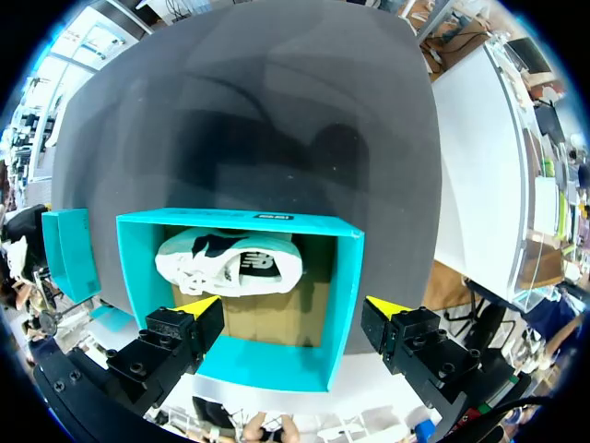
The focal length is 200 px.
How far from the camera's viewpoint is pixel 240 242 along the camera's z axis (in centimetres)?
27.3

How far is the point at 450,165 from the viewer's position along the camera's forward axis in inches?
28.13

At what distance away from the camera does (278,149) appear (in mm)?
335

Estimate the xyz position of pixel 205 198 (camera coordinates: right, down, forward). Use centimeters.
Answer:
(-17.4, -5.3, 35.2)

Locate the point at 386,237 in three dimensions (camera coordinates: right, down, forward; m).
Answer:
(0.182, 0.023, 0.352)

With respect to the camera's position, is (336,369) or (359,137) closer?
(336,369)

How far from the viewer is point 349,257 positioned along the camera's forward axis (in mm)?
244

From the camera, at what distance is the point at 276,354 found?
13.91 inches

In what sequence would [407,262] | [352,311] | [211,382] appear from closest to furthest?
1. [352,311]
2. [407,262]
3. [211,382]

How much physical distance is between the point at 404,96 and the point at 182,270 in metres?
0.554

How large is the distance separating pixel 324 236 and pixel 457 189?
0.845m

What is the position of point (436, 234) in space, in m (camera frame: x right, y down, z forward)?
(0.316, 0.020, 0.349)

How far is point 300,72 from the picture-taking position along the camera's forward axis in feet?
1.010

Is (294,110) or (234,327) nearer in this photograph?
(294,110)

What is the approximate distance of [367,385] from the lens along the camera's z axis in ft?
2.040

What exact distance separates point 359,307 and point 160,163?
21.18 inches

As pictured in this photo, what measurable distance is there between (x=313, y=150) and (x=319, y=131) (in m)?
0.040

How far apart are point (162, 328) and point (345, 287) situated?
0.235 metres

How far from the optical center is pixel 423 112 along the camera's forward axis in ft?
1.010

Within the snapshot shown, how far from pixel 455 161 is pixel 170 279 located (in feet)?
3.826

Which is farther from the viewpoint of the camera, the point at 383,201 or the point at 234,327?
the point at 234,327

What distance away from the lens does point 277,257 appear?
0.845 feet

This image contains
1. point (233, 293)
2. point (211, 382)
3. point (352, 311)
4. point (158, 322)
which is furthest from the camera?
point (211, 382)
